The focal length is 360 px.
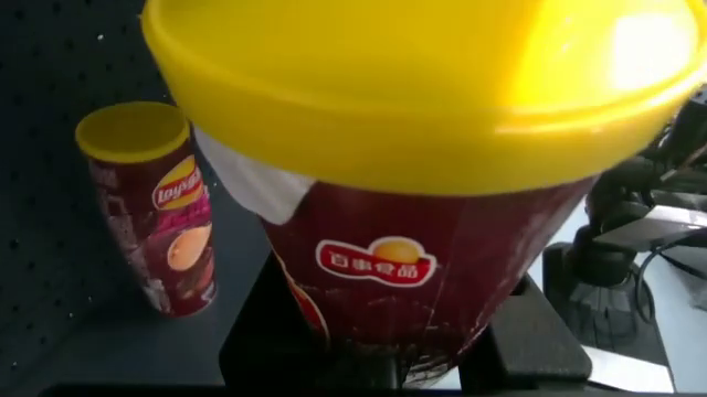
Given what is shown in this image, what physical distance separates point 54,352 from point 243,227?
212 millimetres

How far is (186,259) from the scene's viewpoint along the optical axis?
0.311 m

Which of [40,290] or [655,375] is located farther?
[655,375]

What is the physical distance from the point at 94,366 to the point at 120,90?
238mm

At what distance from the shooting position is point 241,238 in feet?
1.455

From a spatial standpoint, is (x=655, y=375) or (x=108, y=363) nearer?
(x=108, y=363)

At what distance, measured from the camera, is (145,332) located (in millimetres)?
332

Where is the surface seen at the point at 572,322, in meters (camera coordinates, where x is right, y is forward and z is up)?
(0.268, 0.451, -0.144)

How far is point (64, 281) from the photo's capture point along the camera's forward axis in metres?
0.310

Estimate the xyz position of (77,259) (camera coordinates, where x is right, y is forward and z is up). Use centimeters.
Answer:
(-24.3, 31.7, -4.7)

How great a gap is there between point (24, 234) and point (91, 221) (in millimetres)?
54

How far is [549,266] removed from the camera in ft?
1.685

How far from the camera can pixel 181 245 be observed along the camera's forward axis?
0.300 meters

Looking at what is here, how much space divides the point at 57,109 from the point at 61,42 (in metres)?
0.048

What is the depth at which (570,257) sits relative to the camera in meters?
0.484

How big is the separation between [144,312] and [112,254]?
65 millimetres

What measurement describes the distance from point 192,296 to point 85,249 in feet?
0.331

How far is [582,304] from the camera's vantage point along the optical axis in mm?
453

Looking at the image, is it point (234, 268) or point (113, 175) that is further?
point (234, 268)

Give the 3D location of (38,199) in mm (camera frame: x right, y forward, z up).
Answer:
(-238, 272, 5)

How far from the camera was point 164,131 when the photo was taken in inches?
9.85
